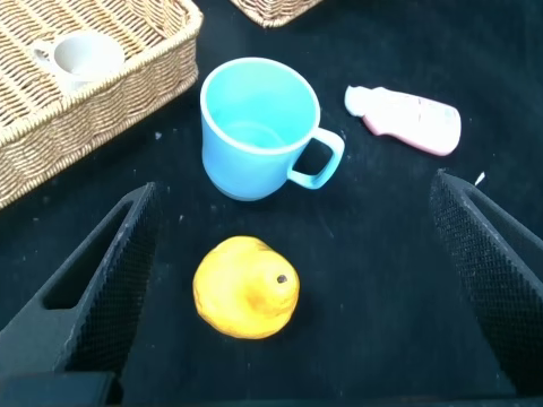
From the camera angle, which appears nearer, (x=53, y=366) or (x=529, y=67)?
(x=53, y=366)

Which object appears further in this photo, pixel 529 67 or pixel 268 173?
pixel 529 67

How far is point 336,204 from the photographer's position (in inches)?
13.06

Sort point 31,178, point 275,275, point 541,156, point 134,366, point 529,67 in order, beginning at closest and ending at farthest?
point 275,275
point 134,366
point 31,178
point 541,156
point 529,67

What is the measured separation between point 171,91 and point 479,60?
1.236 ft

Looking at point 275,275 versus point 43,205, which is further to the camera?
point 43,205

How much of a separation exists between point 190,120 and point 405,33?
29.5cm

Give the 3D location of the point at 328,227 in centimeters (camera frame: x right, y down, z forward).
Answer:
(5.0, 2.1, 32.0)

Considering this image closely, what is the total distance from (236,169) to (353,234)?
127mm

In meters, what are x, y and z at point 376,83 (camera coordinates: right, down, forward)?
(0.115, -0.133, 0.404)

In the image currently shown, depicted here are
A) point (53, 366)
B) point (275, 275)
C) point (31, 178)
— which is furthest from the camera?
point (31, 178)

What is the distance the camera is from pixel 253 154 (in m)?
0.23

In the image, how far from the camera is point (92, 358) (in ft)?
0.23

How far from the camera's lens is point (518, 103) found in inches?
17.14

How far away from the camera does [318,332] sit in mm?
282

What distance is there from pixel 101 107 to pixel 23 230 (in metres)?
0.11

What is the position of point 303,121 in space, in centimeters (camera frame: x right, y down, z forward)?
(2.3, -5.9, 26.5)

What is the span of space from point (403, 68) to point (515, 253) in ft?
1.27

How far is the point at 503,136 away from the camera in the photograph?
0.41 meters

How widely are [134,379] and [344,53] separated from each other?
37.7 centimetres

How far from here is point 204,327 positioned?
26.7 centimetres

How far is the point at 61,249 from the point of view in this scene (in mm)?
269

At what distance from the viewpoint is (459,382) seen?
287mm
